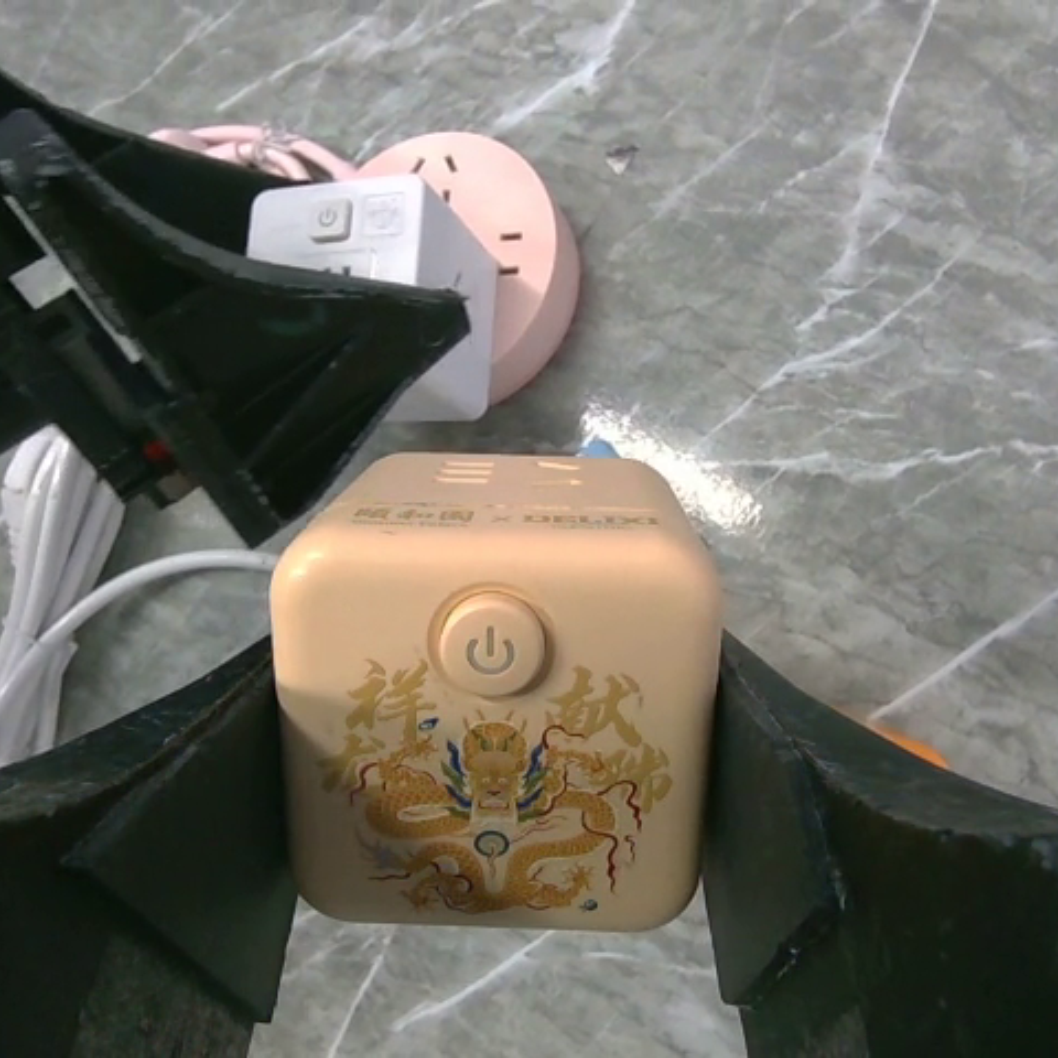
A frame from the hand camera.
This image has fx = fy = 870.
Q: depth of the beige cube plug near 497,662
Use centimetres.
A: Estimated at 10 centimetres.
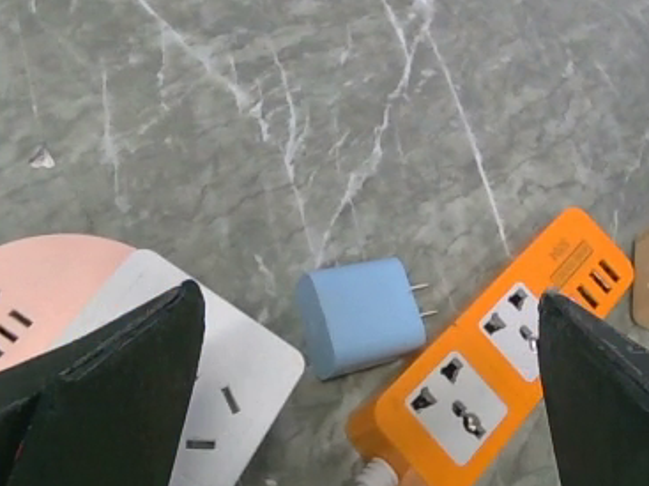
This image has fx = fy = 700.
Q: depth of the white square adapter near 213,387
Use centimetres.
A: Estimated at 18 centimetres.
